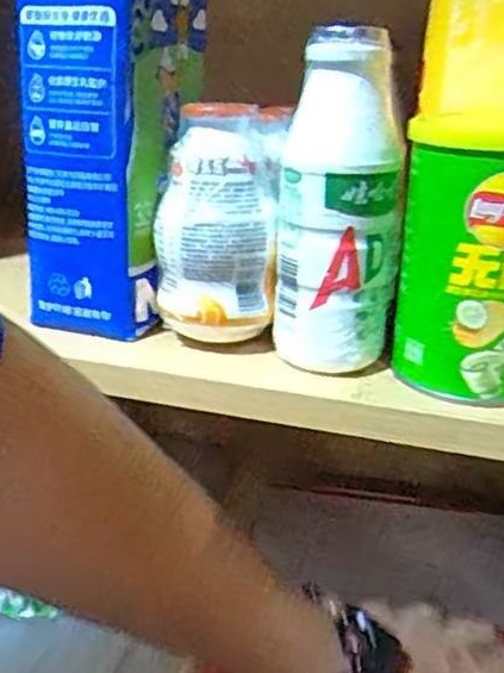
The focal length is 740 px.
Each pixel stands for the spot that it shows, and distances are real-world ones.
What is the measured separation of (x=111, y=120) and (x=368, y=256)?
125 millimetres

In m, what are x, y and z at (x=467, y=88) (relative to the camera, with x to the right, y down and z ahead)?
(0.101, -0.116, 0.346)

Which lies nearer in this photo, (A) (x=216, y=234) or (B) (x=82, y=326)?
(A) (x=216, y=234)

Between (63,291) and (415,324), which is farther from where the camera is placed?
(63,291)

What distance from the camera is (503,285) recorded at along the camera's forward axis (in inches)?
11.37

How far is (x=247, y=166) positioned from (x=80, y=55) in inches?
3.38

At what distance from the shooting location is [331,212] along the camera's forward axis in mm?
298

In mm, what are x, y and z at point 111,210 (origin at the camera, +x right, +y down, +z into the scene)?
(-64, -57, 334)

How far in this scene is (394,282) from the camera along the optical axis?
1.069 feet

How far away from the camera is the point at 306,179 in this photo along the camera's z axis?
296 mm

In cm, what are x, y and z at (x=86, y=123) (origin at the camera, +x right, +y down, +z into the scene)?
(-7.3, -9.4, 32.1)

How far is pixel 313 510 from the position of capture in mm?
579

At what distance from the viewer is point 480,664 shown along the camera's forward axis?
413 millimetres

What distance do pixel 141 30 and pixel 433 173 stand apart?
147 millimetres

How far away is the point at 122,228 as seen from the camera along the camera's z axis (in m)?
0.338

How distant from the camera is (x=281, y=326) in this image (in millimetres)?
331

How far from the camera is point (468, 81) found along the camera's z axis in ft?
1.123

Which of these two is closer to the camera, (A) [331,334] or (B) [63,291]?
(A) [331,334]

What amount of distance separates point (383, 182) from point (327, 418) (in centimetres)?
10.0

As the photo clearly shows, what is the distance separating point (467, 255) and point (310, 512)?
33.6 cm

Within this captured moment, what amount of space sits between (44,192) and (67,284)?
0.145ft
